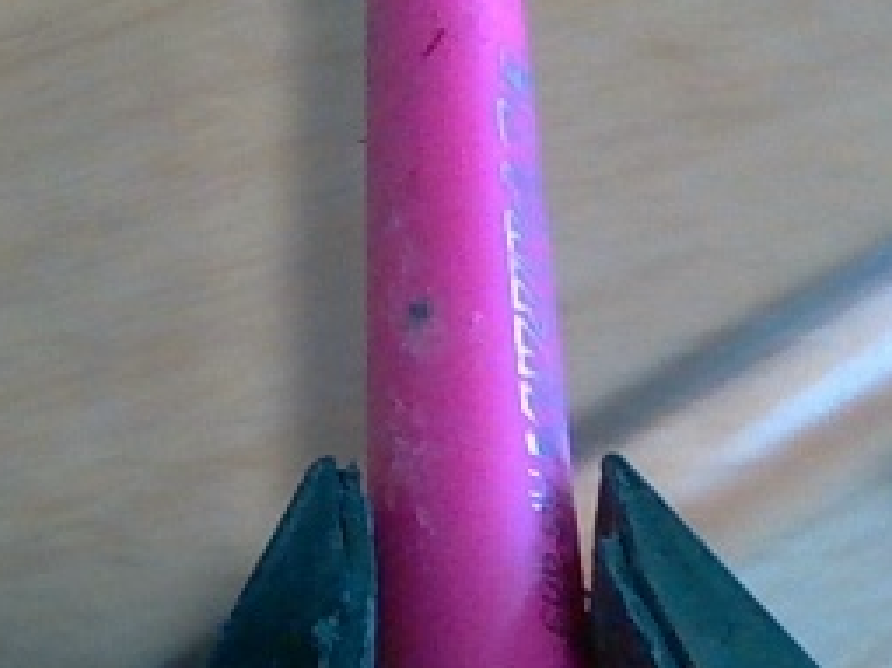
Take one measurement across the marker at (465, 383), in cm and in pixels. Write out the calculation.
Real size ≈ 1.5 cm
Edges: (368, 387), (564, 380)
Size in pixels = √((564 - 368)² + (387 - 380)²) = 196 px
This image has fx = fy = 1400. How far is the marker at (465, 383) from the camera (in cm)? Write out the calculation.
Distance = focal length × real size / size in pixels = 1400 × 1.5 / 196 = 10.7 cm
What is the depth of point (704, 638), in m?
0.08
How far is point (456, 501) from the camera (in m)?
0.10
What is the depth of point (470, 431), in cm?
9.9
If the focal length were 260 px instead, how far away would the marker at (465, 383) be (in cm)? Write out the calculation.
Distance = focal length × real size / size in pixels = 260 × 1.5 / 196 = 2.0 cm
